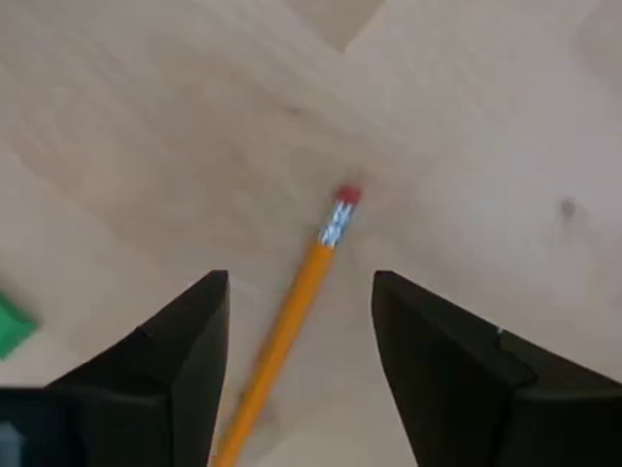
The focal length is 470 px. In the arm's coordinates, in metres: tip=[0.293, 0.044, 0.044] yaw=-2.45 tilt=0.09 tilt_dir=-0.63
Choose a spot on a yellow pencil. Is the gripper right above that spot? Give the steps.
Yellow pencil: at (315, 269)
Where the gripper would land: (288, 218)
Offset right in the picture ≈ 0.010 m
Offset up in the picture ≈ -0.018 m
Picture right, in the arm's axes = (cos(yaw), sin(yaw)) = (cos(-2.45), sin(-2.45)) = (-0.770, -0.638)
Picture up, in the arm's axes = (-sin(yaw), cos(yaw)) = (0.638, -0.770)
Move = offset right × picture right + offset up × picture up = 0.010 × (-0.770, -0.638) + (-0.018) × (0.638, -0.770) = (-0.019, 0.007) m
New position = tip + move = (0.293, 0.044) + (-0.019, 0.007) = (0.274, 0.051) m
Distance to move = √((-0.019)² + 0.007²) = 0.02025 m
Lined up (within 0.02 m)? 0.02025 ≥ 0.02, so no
